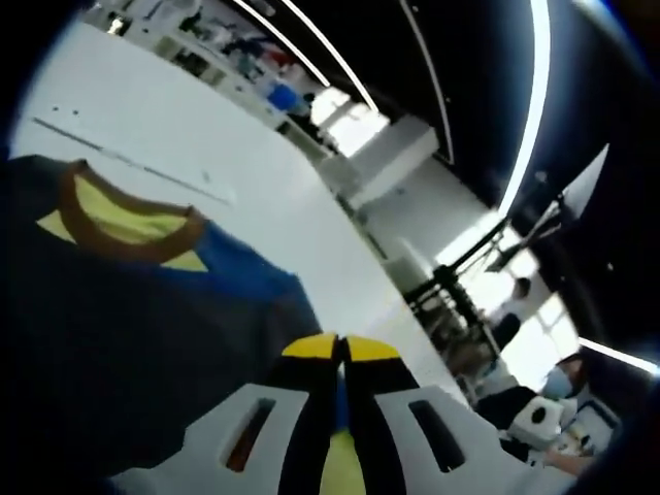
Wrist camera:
Looking at point (211, 171) and point (210, 109), the camera sits closer to point (211, 171).
Of point (406, 146) and point (290, 96), the shallower in depth is point (290, 96).
From the viewpoint of this photo, point (375, 151) is 159 inches away.
The depth of point (267, 249) is 9 inches.
Along the camera's viewing axis, point (267, 172) is 15 inches out.
The direct distance between point (290, 96) and point (267, 249) works out to 89 inches.
